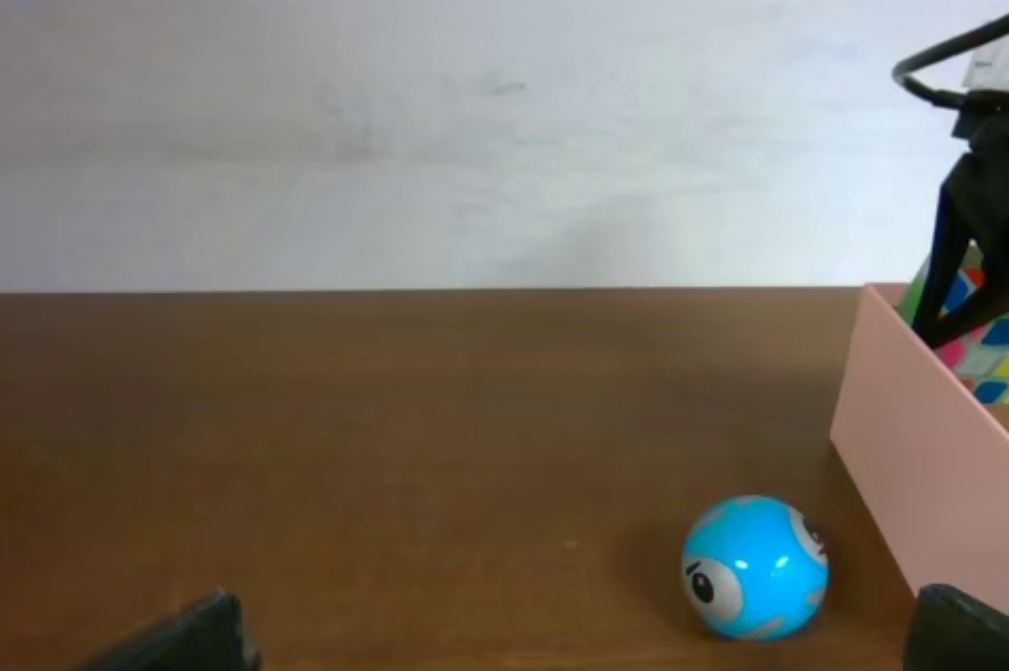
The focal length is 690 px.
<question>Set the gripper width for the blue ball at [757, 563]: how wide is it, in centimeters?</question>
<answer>That'd be about 5.6 cm.</answer>
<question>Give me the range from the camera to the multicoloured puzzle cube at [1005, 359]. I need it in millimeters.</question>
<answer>Estimated at 331 mm.</answer>
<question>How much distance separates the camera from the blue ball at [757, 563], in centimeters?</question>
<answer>26.5 cm or so.</answer>
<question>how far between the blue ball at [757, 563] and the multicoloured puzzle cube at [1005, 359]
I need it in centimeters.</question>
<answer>About 17.2 cm, straight-line.</answer>
